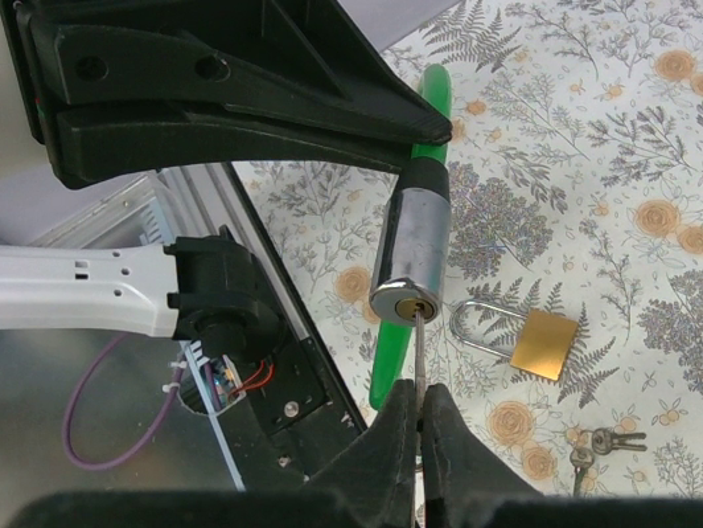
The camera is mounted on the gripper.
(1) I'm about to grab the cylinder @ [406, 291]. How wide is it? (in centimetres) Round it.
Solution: 2 centimetres
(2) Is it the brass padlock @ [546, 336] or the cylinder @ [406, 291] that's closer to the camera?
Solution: The cylinder
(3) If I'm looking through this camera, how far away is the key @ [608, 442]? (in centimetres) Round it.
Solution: 48 centimetres
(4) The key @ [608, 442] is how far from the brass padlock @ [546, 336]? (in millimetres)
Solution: 104 millimetres
